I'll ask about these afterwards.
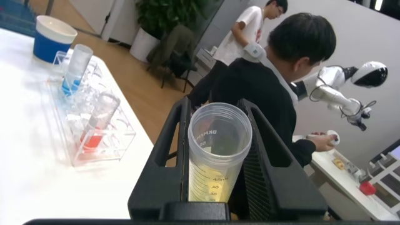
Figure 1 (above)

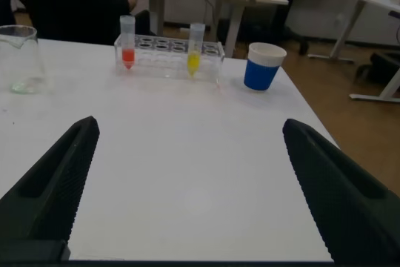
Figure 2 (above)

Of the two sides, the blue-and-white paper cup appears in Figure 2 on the right.
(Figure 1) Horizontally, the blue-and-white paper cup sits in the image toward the left.
